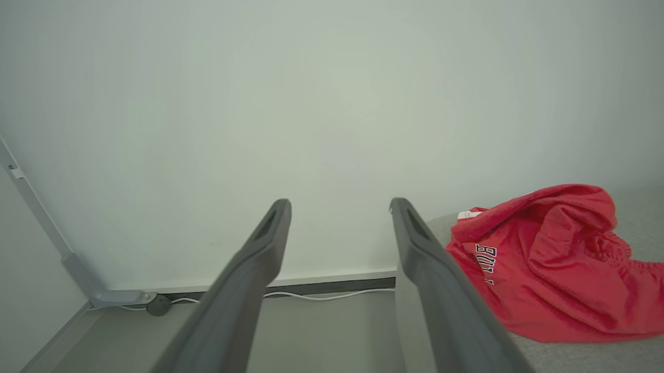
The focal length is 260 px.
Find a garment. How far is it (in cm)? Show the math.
Pixel: (538, 252)
Edges: (554, 186), (554, 341)
Size in pixels = 341 - 186 = 155 px
Real size: about 13.0 cm
Depth = focal length * real size / size in pixels = 260 * 13.0 / 155 = 21.8 cm
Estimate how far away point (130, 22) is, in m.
0.43
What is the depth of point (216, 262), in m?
0.65
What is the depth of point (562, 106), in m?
0.47
